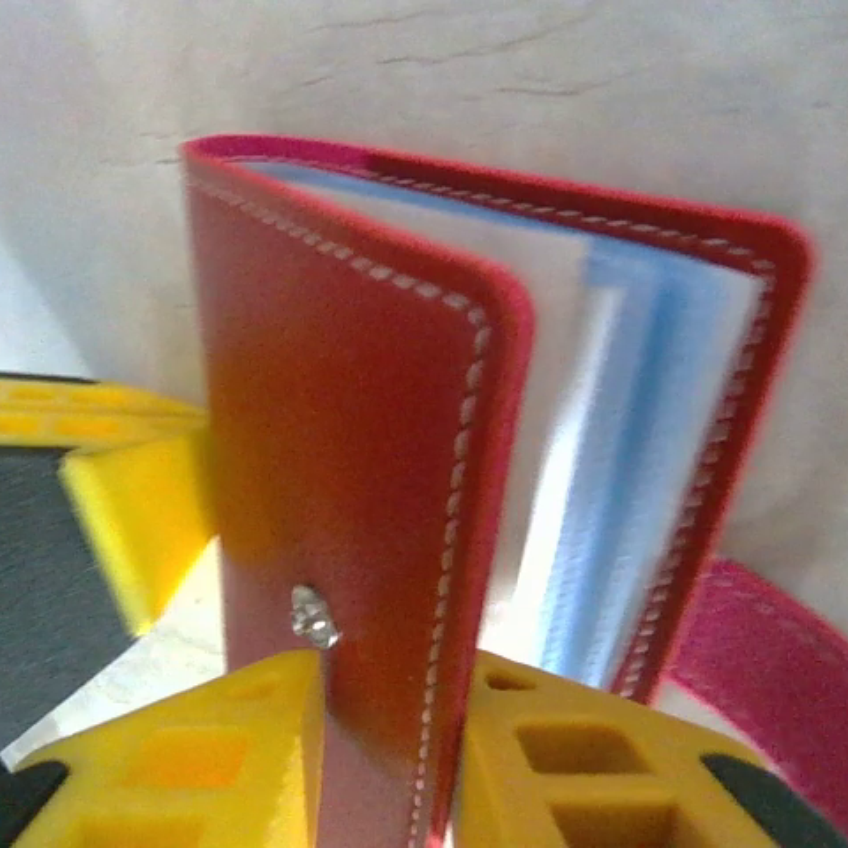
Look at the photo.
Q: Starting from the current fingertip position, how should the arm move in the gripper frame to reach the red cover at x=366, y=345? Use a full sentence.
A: To bring the fingertips to the red cover at x=366, y=345, the gripper must move 0.1 in left, 1.9 in up and 0.1 in back.
